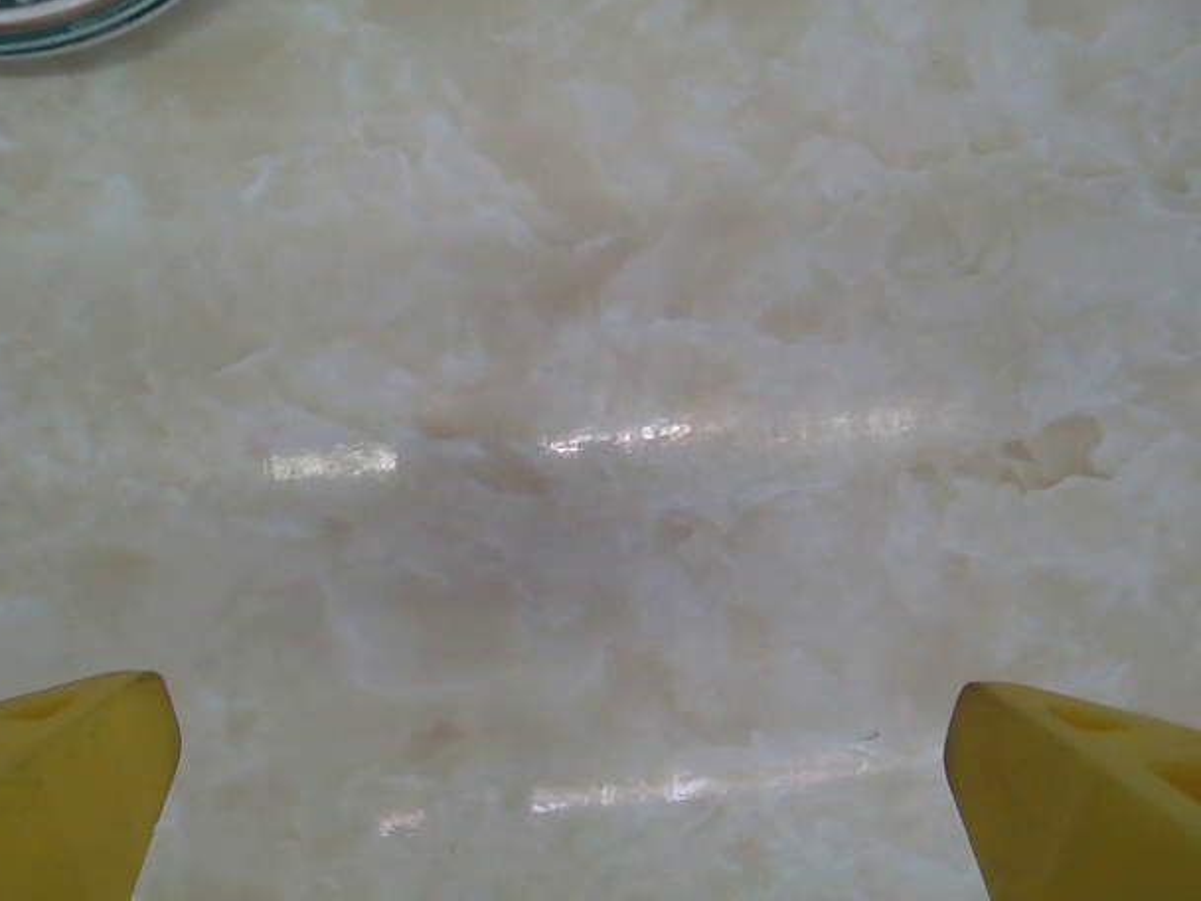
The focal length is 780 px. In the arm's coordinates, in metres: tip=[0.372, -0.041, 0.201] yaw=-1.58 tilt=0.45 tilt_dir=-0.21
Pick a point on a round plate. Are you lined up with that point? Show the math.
Round plate: pixel (4, 2)
Where the gripper would land: (511, 521)
Error right in the image ~ -0.156 m
Error up in the image ~ 0.163 m
Image right, in the arm's axes = (cos(yaw), sin(yaw)) = (cos(-1.58), sin(-1.58)) = (-0.009, -1.000)
Image up, in the arm's axes = (-sin(yaw), cos(yaw)) = (1.000, -0.009)
Move = error right * image right + error up * image up = -0.156 * (-0.009, -1.000) + 0.163 * (1.000, -0.009) = (0.164, 0.155) m
Goal = tip + move = (0.372, -0.041) + (0.164, 0.155) = (0.536, 0.114) m
Length of the move = sqrt(0.164**2 + 0.155**2) = 0.226 m
Lined up (within 0.02 m)? 0.226 >= 0.02, so no
